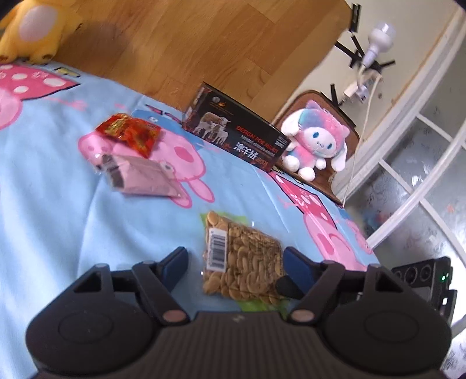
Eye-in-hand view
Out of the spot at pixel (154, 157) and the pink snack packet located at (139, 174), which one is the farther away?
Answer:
the spot at pixel (154, 157)
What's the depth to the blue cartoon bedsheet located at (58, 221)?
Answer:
roughly 4.0 inches
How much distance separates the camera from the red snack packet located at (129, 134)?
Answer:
roughly 8.2 inches
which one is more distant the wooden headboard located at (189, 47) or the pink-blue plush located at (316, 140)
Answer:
the pink-blue plush
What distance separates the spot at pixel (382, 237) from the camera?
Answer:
roughly 24.1 inches
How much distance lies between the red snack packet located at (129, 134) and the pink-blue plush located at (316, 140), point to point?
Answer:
roughly 18.0 inches
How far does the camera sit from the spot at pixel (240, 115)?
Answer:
roughly 14.1 inches
